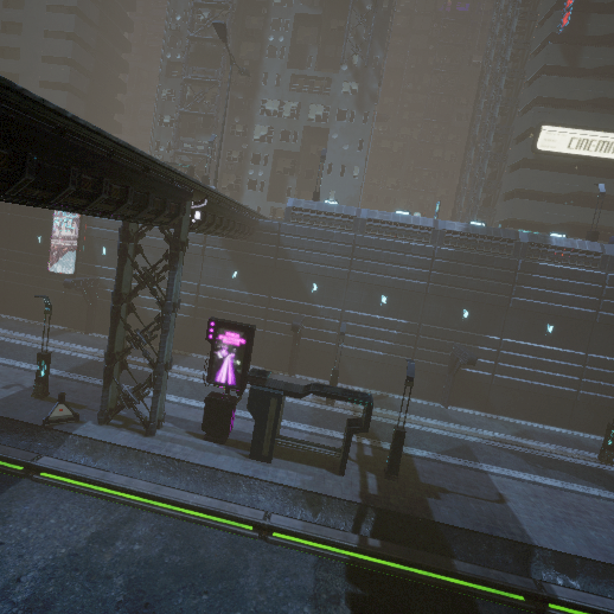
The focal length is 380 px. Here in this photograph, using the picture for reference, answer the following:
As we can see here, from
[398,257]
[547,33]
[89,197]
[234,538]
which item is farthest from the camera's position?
[547,33]

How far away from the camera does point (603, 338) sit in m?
29.2

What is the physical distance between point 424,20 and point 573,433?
65836mm

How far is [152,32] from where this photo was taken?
69306 mm

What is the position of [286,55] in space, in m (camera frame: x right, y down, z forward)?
(-2.43, -28.62, 41.19)

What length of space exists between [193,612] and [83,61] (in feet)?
191

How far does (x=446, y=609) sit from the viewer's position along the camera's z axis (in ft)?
45.1

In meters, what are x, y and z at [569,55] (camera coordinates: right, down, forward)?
(25.33, -24.53, 36.76)

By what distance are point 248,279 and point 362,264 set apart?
30.2 feet

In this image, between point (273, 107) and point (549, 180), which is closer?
point (549, 180)

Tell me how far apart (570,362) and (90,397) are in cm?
3272

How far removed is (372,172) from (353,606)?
64766mm

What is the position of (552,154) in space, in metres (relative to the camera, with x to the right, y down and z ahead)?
(24.05, -15.11, 37.82)

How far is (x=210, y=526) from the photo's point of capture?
49.5ft

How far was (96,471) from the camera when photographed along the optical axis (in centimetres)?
1581

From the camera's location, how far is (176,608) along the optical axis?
1175 centimetres

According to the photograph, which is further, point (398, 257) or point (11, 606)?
point (398, 257)

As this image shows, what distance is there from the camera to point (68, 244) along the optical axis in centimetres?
3169

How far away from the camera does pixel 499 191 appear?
43287mm

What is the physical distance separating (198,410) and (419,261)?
62.4ft

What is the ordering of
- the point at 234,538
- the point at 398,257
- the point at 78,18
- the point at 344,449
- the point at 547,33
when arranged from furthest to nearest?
the point at 78,18
the point at 547,33
the point at 398,257
the point at 344,449
the point at 234,538

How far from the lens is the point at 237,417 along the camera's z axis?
22.0 meters

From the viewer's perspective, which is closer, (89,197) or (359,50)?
(89,197)
